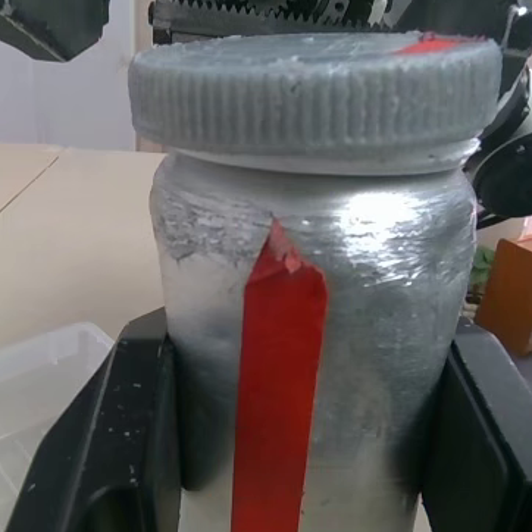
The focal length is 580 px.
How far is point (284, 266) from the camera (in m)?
0.06
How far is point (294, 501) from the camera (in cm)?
7.0
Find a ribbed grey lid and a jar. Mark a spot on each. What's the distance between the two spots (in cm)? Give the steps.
Ribbed grey lid: at (360, 94), depth ≈ 5.6 cm
Jar: at (331, 141), depth ≈ 5.8 cm
Offset in the image plane ≈ 0.5 cm
Depth offset = 5.8 - 5.6 = 0.2 cm
Distance = sqrt(offset in the image plane^2 + depth offset^2) = sqrt(0.5^2 + 0.2^2) = 0.5 cm
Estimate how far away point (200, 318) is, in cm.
7.1
